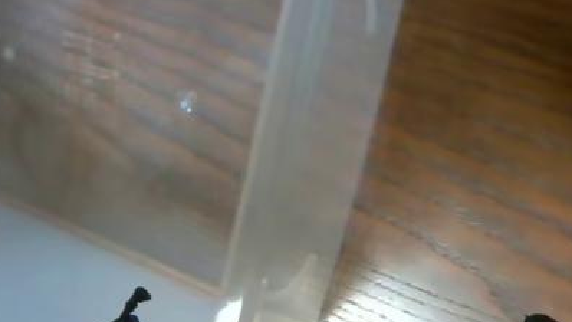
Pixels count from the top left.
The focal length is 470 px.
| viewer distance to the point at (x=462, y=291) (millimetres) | 165 |
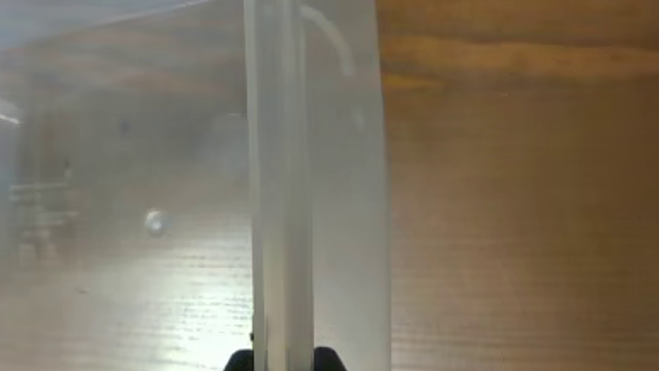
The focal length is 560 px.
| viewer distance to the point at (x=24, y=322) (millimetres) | 321 |
